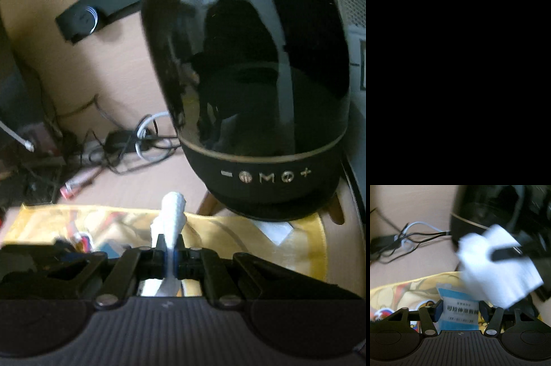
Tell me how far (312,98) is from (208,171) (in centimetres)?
11.5

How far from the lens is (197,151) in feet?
0.611

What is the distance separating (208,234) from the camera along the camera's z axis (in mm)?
284

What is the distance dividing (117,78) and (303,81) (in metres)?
0.396

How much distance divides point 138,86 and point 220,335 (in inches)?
17.83

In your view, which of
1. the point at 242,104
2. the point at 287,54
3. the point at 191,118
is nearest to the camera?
the point at 287,54

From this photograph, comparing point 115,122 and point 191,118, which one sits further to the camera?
point 115,122

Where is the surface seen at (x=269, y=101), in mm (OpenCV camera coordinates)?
(61, -57, 130)

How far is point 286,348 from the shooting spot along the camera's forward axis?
3.3 centimetres

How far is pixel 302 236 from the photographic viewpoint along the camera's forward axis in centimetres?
23.5

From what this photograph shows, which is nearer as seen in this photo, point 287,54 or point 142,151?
point 287,54

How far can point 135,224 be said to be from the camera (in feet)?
1.103

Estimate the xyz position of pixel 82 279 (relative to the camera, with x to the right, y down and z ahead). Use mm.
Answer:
(-33, 32, 58)

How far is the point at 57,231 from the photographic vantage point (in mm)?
378

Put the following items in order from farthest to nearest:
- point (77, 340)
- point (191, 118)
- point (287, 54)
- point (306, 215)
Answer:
1. point (306, 215)
2. point (191, 118)
3. point (287, 54)
4. point (77, 340)

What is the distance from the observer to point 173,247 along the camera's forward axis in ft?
0.358

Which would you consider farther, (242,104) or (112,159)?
(112,159)

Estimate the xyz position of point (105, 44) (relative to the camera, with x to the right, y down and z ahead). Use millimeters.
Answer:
(-152, -286, 341)

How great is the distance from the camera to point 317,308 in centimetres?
4.5

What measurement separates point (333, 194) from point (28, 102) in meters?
0.522

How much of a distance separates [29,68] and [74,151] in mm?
275

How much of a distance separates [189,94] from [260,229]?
0.193 m

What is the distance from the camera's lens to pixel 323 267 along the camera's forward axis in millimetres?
197
